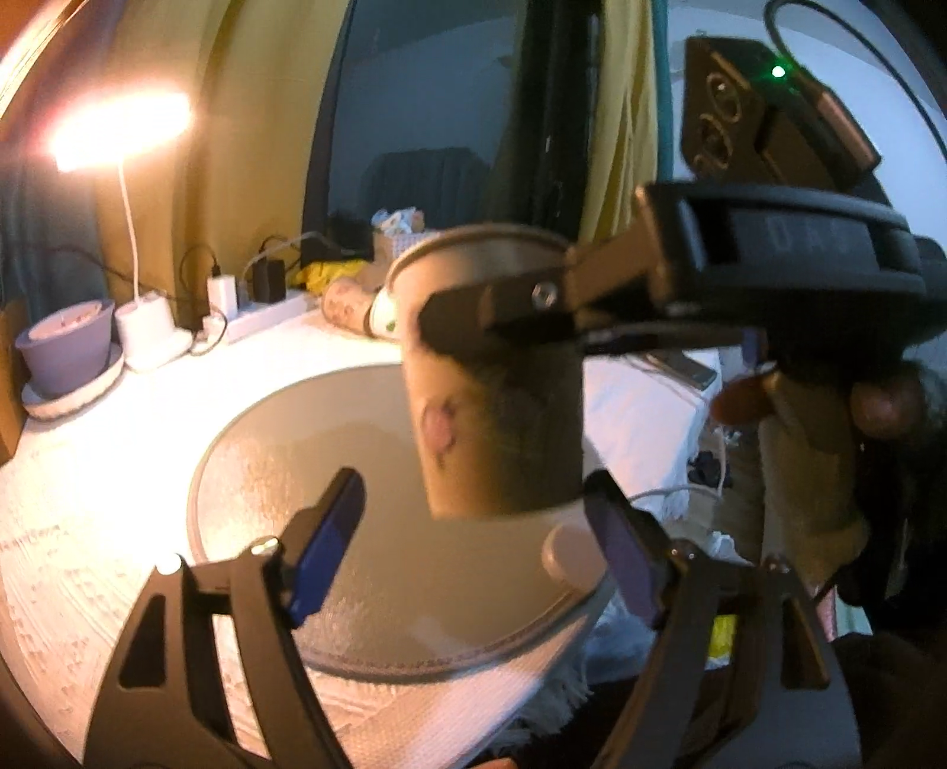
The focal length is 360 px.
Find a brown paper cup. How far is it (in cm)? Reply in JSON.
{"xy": [498, 420], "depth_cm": 9.2}
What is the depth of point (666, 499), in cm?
25.8
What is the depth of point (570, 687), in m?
0.144
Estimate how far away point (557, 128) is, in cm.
99.3
